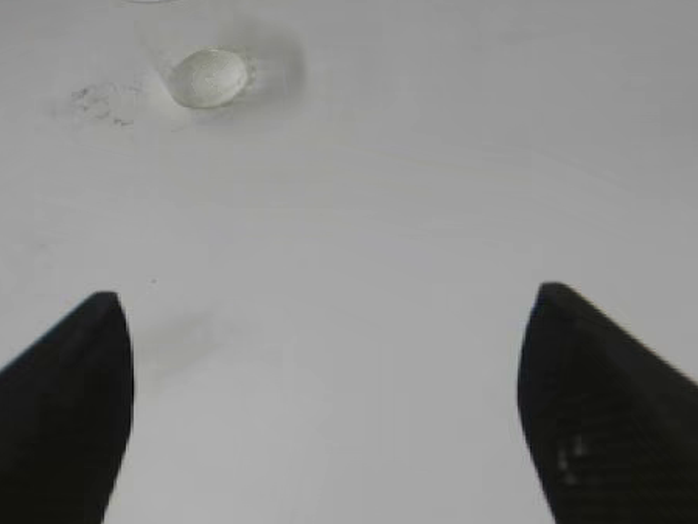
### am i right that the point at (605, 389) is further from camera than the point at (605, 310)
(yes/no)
no

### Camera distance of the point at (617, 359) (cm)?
9.7 centimeters

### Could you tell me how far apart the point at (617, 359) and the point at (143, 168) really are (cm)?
37.8 centimeters

